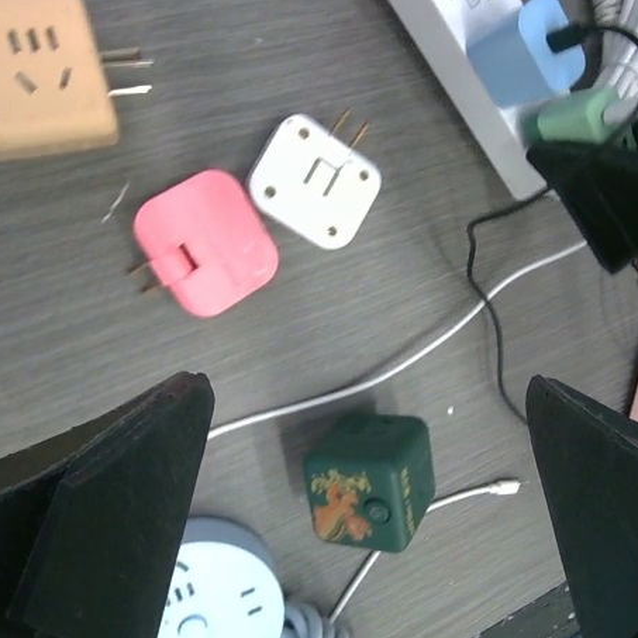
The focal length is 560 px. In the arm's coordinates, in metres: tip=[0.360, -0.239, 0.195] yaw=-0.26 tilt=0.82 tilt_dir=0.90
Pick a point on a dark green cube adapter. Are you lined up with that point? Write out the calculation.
Dark green cube adapter: at (371, 479)
Spot straight below the gripper: (243, 307)
Gap right in the picture ~ 0.049 m
Gap up in the picture ~ -0.084 m
Picture right, in the arm's axes = (cos(yaw), sin(yaw)) = (cos(-0.26), sin(-0.26)) = (0.966, -0.257)
Picture up, in the arm's axes = (-sin(yaw), cos(yaw)) = (0.257, 0.966)
Move = gap right * picture right + gap up * picture up = 0.049 * (0.966, -0.257) + (-0.084) * (0.257, 0.966) = (0.026, -0.094) m
Goal = tip + move = (0.360, -0.239) + (0.026, -0.094) = (0.386, -0.333) m
Distance to move = sqrt(0.026**2 + (-0.094)**2) = 0.098 m
Lined up (within 0.02 m)? 0.098 >= 0.02, so no
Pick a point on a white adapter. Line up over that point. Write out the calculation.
White adapter: at (311, 180)
Spot straight below the gripper: (243, 307)
Gap right in the picture ~ 0.034 m
Gap up in the picture ~ 0.069 m
Picture right, in the arm's axes = (cos(yaw), sin(yaw)) = (cos(-0.26), sin(-0.26)) = (0.966, -0.257)
Picture up, in the arm's axes = (-sin(yaw), cos(yaw)) = (0.257, 0.966)
Move = gap right * picture right + gap up * picture up = 0.034 * (0.966, -0.257) + 0.069 * (0.257, 0.966) = (0.051, 0.058) m
Goal = tip + move = (0.360, -0.239) + (0.051, 0.058) = (0.411, -0.181) m
Distance to move = sqrt(0.051**2 + 0.058**2) = 0.077 m
Already lined up (within 0.02 m)? 0.077 >= 0.02, so no
